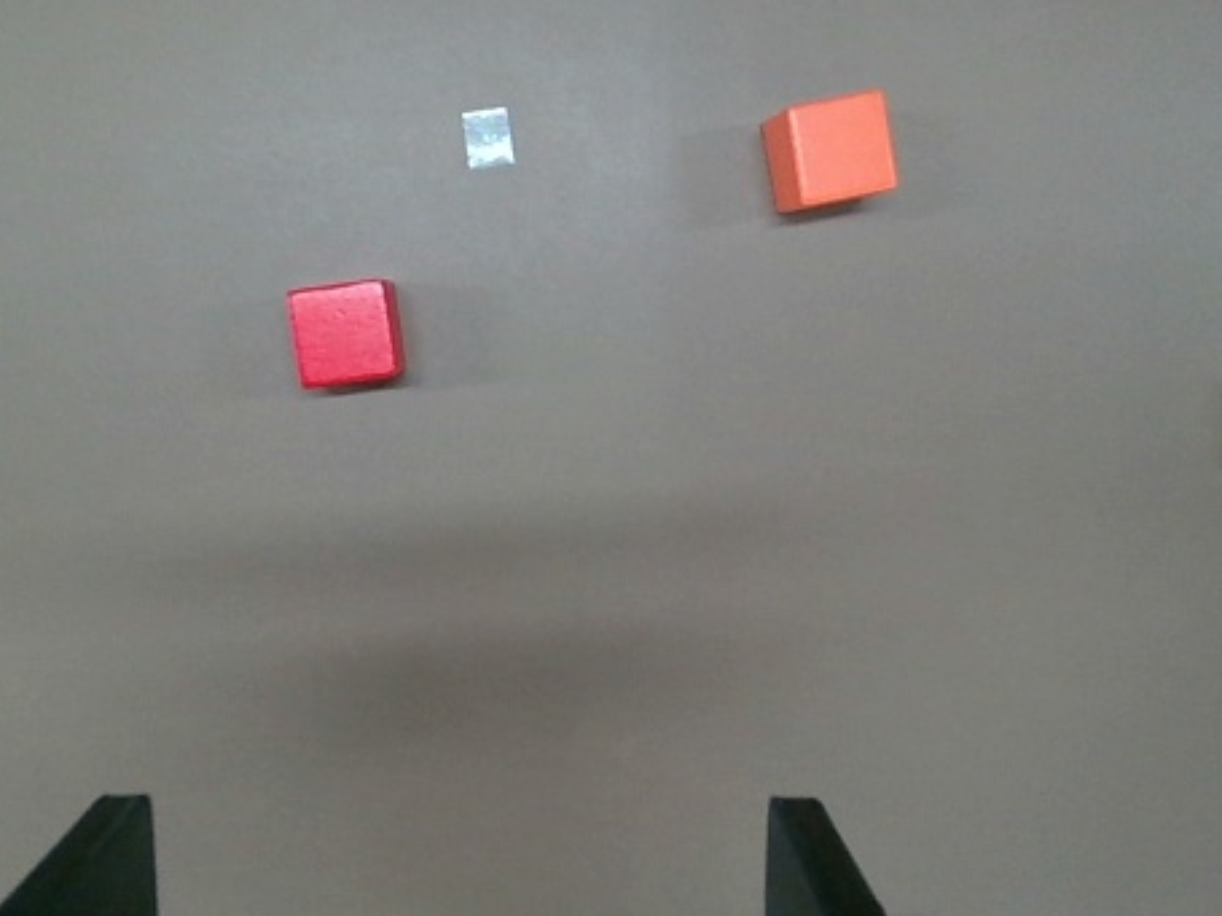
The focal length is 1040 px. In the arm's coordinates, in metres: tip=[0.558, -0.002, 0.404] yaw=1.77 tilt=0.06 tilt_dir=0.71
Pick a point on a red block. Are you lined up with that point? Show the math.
Red block: pixel (345, 323)
Spot straight below the gripper: (489, 438)
Gap right in the image ≈ -0.069 m
Gap up in the image ≈ 0.066 m
Image right, in the arm's axes = (cos(yaw), sin(yaw)) = (cos(1.77), sin(1.77)) = (-0.198, 0.980)
Image up, in the arm's axes = (-sin(yaw), cos(yaw)) = (-0.980, -0.198)
Move = gap right × image right + gap up × image up = -0.069 × (-0.198, 0.980) + 0.066 × (-0.980, -0.198) = (-0.051, -0.081) m
Target = tip + move = (0.558, -0.002) + (-0.051, -0.081) = (0.507, -0.083) m
Distance to move = √((-0.051)² + (-0.081)²) = 0.096 m
Lined up (within 0.02 m)? 0.096 ≥ 0.02, so no
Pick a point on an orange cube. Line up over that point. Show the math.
Orange cube: pixel (828, 149)
Spot straight below the gripper: (489, 438)
Gap right in the image ≈ 0.172 m
Gap up in the image ≈ 0.147 m
Image right, in the arm's axes = (cos(yaw), sin(yaw)) = (cos(1.77), sin(1.77)) = (-0.198, 0.980)
Image up, in the arm's axes = (-sin(yaw), cos(yaw)) = (-0.980, -0.198)
Move = gap right × image right + gap up × image up = 0.172 × (-0.198, 0.980) + 0.147 × (-0.980, -0.198) = (-0.178, 0.139) m
Target = tip + move = (0.558, -0.002) + (-0.178, 0.139) = (0.380, 0.137) m
Distance to move = √((-0.178)² + 0.139²) = 0.226 m
Lined up before the move (within 0.02 m)? 0.226 ≥ 0.02, so no
